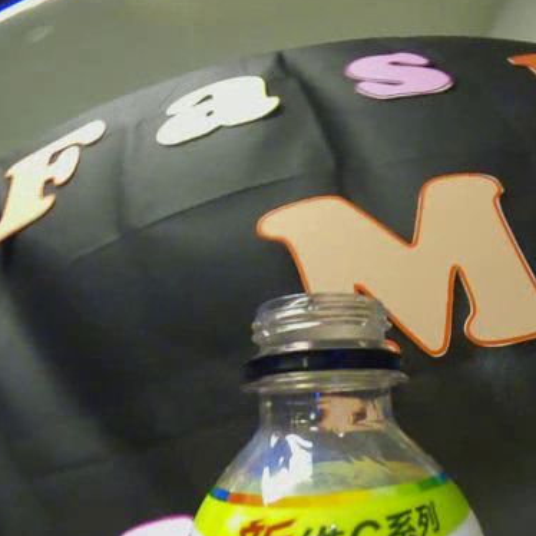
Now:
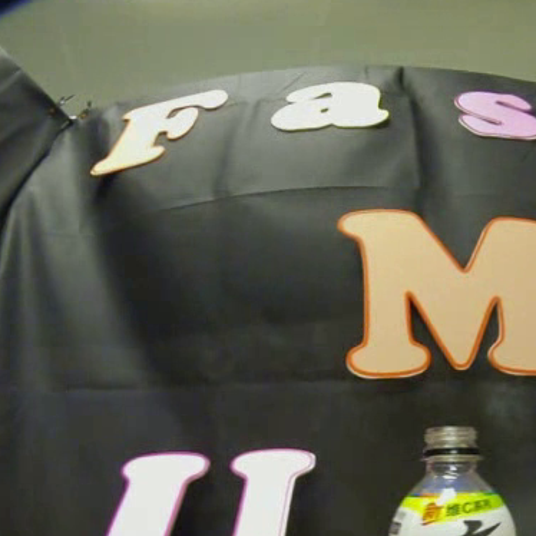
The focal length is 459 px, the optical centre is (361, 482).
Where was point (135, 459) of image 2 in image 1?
[123, 535]
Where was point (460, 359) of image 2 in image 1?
[434, 344]
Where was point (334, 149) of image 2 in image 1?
[232, 151]
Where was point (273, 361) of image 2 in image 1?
[233, 396]
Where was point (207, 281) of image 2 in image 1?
[138, 327]
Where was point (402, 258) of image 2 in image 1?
[338, 249]
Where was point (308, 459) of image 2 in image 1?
hidden
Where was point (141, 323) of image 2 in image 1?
[86, 388]
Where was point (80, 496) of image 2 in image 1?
out of view
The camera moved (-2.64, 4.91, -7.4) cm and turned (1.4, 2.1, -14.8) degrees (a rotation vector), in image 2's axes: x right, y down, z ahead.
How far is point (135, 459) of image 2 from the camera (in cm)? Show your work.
In image 1: (123, 535)
Lens distortion: too large to triangulate
Depth by eye ≈ 74.8 cm
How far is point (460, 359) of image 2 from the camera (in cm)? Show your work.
In image 1: (434, 344)
Lens distortion: too large to triangulate
Depth by eye ≈ 68.8 cm
